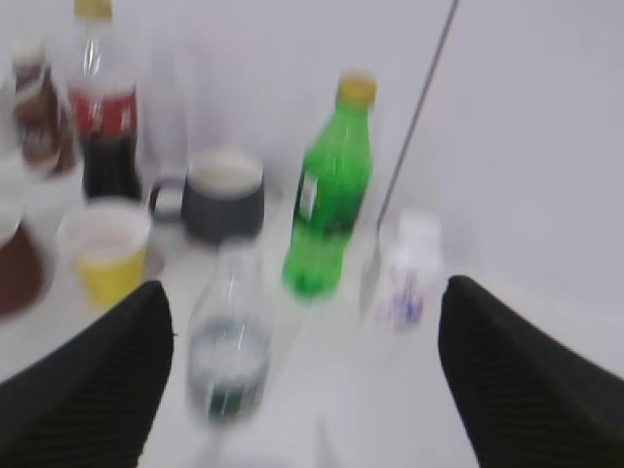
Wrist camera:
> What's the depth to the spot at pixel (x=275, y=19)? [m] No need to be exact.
0.48 meters
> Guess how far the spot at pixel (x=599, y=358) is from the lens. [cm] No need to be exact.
47 centimeters
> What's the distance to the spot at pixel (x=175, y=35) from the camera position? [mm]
525 millimeters
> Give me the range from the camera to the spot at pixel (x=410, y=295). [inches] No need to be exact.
17 inches
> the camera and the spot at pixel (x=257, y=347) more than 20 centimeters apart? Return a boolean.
true
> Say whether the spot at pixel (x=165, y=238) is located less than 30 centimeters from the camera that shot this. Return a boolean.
false
